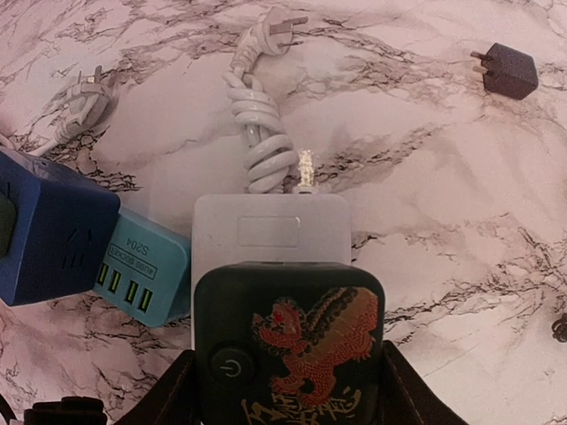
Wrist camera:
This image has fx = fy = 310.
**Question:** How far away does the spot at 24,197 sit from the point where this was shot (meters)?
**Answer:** It's roughly 0.093 m from the lens.

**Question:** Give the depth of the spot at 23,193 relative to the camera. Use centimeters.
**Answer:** It's 9.3 cm away.

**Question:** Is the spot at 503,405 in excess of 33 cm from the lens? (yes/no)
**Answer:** No

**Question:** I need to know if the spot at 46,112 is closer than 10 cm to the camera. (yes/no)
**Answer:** No

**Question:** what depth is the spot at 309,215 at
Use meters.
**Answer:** 0.142 m from the camera.

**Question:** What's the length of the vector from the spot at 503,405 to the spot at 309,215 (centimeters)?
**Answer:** About 19.6 cm apart.

